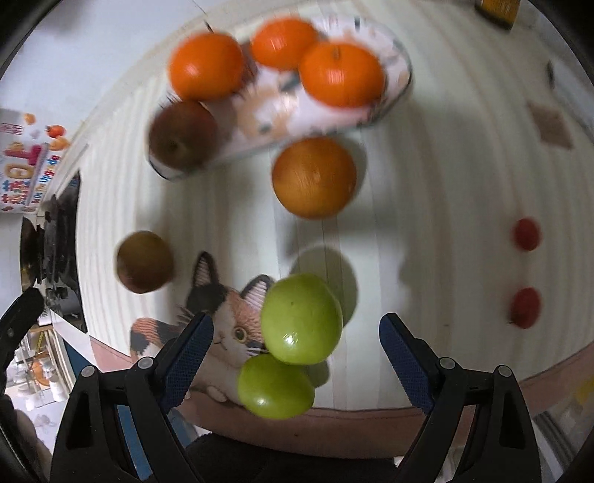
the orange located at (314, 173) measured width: 5.2cm
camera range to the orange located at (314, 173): 12.1cm
